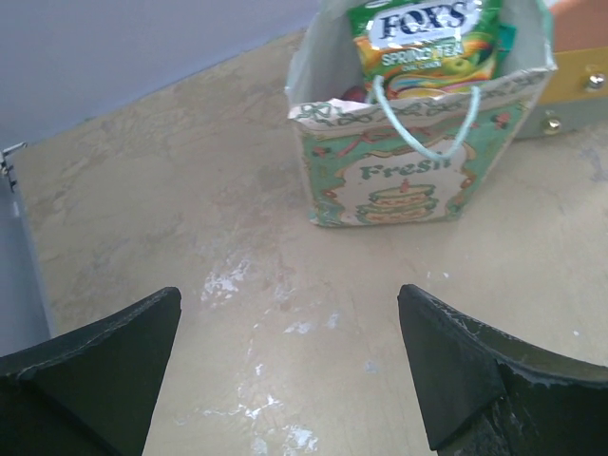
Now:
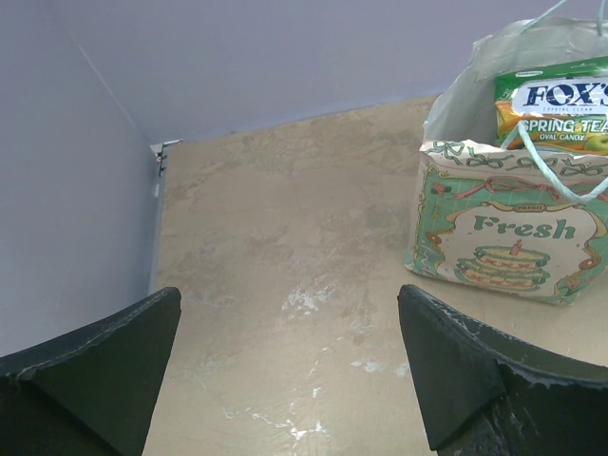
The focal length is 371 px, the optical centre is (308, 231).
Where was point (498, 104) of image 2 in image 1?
[356, 40]
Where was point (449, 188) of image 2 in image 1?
[329, 149]
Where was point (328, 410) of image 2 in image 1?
[275, 382]
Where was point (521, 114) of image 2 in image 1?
[380, 48]
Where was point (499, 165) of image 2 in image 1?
[369, 119]
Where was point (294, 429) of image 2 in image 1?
[248, 411]
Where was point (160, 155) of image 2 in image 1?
[4, 166]
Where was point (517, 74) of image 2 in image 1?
[367, 6]
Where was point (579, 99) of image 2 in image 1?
[430, 24]
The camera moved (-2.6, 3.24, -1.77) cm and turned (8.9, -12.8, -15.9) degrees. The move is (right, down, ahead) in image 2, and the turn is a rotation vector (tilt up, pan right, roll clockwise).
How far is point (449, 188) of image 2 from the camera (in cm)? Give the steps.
Same point in image 1: (329, 149)
Lens distortion: small
With the camera's turn undone = (329, 149) rotated by (-8.9, 12.8, 15.9) degrees = (427, 226)
Disparity in y = 226 − 188 = 38 px
Pixels from centre = 226 − 231 = -5 px
Depth = (focal length × move down − pixels from centre × move ahead) ÷ disparity = (371 × 3.24 − (-5) × (-1.77)) ÷ 38 = (1202.04 − 8.85) ÷ 38 = 1193.19 ÷ 38 = 31.4 cm
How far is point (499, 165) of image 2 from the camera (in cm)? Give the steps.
Same point in image 1: (369, 119)
Lens distortion: small
With the camera's turn undone = (369, 119) rotated by (-8.9, 12.8, 15.9) degrees = (477, 207)
Disparity in y = 207 − 165 = 42 px
Pixels from centre = 207 − 231 = -24 px
Depth = (focal length × move down − pixels from centre × move ahead) ÷ disparity = (371 × 3.24 − (-24) × (-1.77)) ÷ 42 = (1202.04 − 42.48) ÷ 42 = 1159.56 ÷ 42 = 27.6 cm
